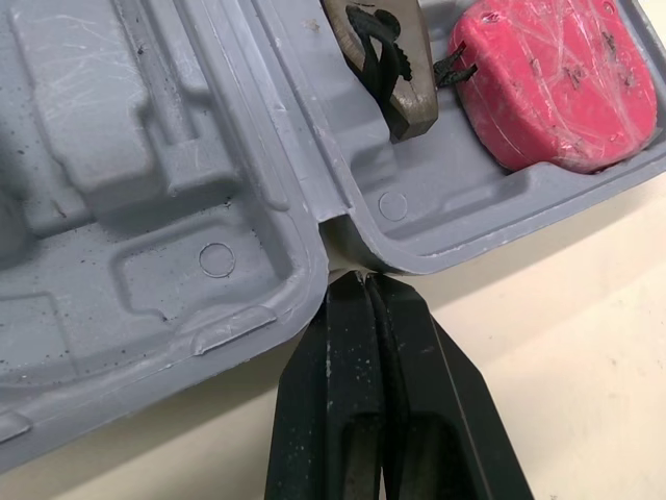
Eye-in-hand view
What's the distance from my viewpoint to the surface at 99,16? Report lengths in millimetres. About 84 mm.
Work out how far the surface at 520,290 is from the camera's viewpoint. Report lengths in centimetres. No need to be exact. About 11 cm.
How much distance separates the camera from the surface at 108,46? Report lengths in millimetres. About 83 mm.
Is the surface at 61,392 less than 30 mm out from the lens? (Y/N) N.
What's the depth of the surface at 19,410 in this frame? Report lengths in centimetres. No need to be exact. About 6 cm.
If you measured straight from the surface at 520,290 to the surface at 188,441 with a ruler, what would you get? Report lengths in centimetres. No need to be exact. About 9 cm.
